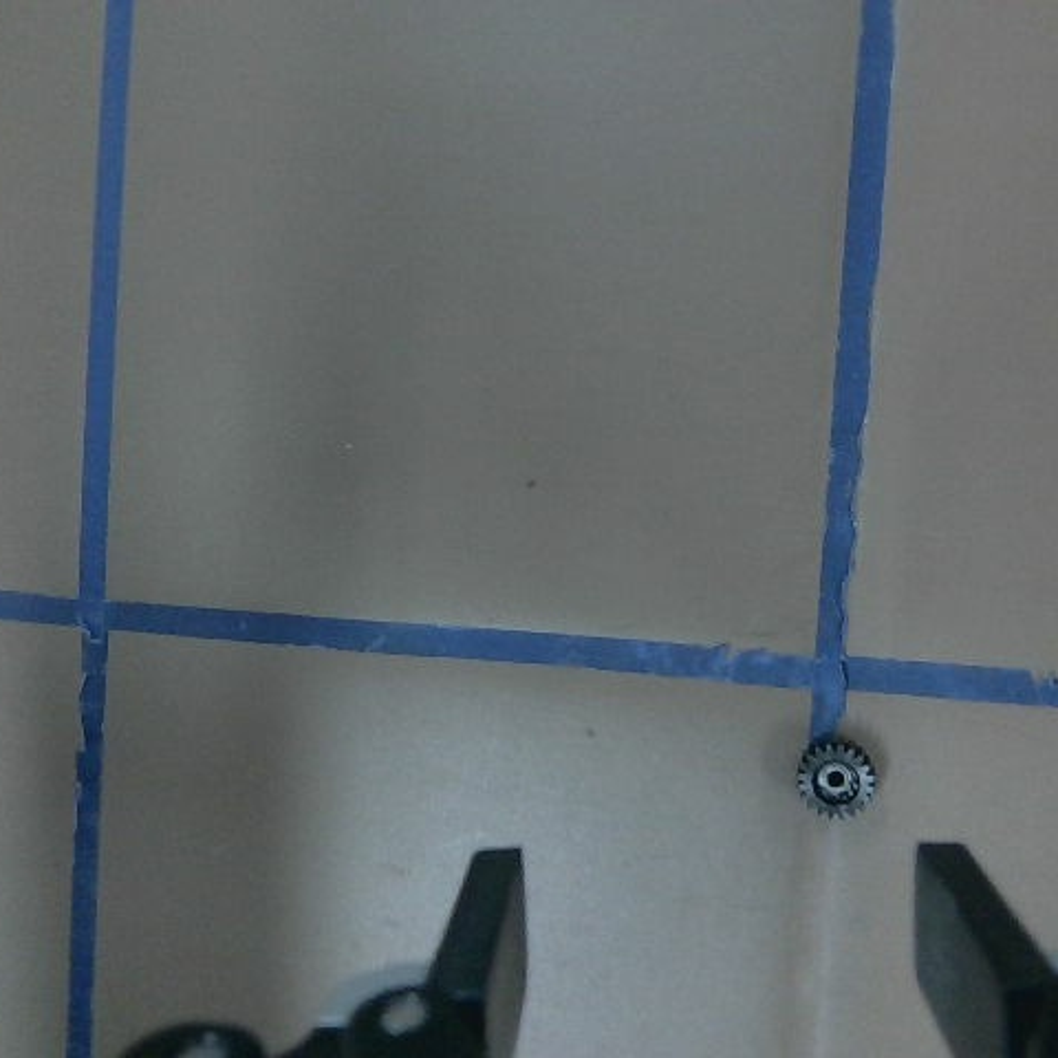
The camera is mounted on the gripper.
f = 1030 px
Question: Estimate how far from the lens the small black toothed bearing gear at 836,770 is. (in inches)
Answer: It's roughly 11.5 inches from the lens.

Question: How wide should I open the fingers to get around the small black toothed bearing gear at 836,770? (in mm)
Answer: About 22 millimeters.

